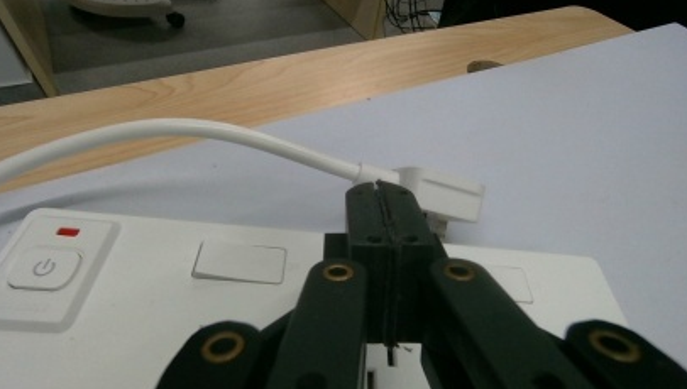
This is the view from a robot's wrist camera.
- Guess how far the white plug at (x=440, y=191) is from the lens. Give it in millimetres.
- 145 millimetres
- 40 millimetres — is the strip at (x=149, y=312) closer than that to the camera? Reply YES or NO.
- NO
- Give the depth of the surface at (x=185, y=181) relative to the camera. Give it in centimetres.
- 17.5 centimetres
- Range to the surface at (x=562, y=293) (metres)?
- 0.134 metres
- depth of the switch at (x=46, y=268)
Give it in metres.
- 0.112 metres
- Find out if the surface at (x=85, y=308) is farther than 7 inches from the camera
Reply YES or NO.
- NO
